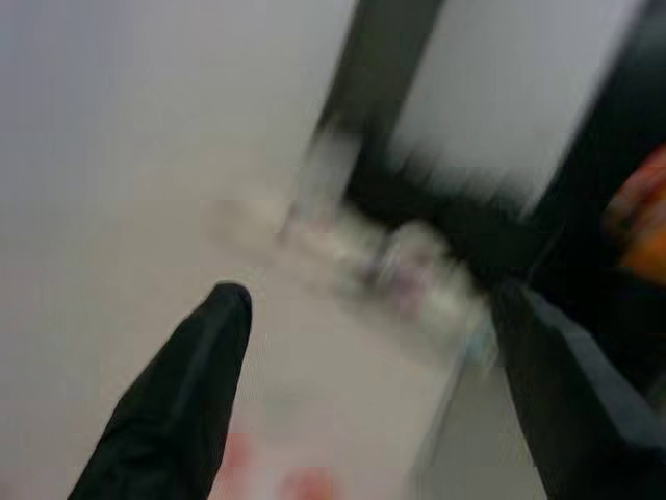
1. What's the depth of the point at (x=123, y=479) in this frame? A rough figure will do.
approx. 3 inches
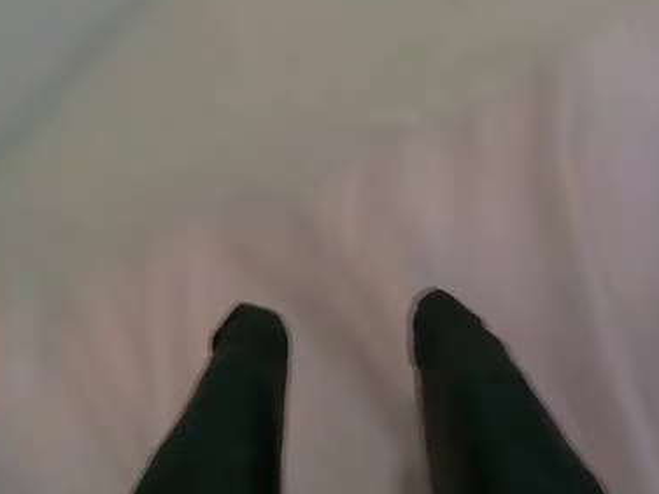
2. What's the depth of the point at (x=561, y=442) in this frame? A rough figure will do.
approx. 3 inches
